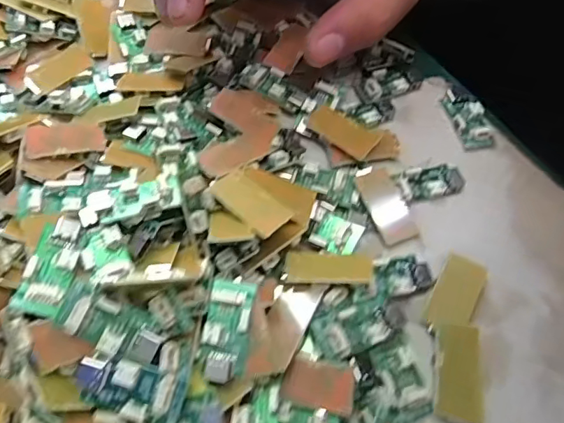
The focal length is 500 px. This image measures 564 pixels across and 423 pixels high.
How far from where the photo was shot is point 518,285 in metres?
0.197

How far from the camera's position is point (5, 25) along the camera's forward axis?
0.743 feet

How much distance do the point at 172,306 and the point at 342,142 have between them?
0.102m

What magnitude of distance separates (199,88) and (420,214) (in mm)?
112

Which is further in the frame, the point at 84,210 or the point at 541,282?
the point at 541,282

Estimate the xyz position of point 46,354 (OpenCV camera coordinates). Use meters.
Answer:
(-0.071, 0.043, 0.150)

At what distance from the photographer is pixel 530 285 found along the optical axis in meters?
0.198

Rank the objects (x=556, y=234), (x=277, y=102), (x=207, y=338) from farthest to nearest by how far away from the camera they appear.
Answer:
(x=277, y=102)
(x=556, y=234)
(x=207, y=338)

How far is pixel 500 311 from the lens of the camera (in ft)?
0.633

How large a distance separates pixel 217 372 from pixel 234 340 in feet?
0.036

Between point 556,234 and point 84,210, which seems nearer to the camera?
point 84,210

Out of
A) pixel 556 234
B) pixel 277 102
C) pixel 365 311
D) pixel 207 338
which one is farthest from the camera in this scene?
pixel 277 102

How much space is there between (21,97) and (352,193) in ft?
0.512

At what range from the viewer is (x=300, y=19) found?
25.2 cm

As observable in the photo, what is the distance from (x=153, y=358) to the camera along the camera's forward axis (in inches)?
6.06

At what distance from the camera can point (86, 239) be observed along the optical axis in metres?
0.167

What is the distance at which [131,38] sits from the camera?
23.9 centimetres

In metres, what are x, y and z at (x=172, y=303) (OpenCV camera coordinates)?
(-0.036, 0.029, 0.161)

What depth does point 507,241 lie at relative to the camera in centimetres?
20.6

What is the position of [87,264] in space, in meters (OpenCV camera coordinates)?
(-0.063, 0.017, 0.160)

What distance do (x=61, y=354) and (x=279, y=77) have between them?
0.490 feet

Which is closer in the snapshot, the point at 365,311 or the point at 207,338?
the point at 207,338

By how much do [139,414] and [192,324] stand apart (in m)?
0.030
